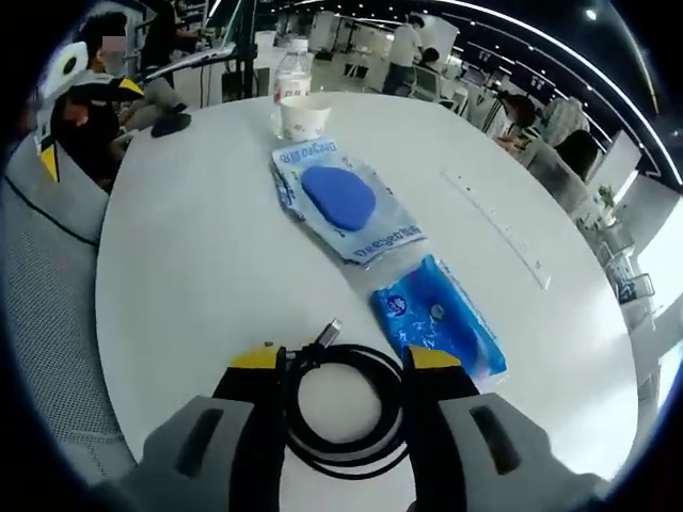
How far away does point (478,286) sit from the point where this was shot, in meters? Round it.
about 0.24 meters
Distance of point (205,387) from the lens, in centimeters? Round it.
about 13 centimeters
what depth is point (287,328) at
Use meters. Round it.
about 0.17 meters
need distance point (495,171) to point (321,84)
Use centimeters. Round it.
about 375 centimeters
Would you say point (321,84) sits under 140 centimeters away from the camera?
nope
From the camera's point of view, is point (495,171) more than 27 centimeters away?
yep
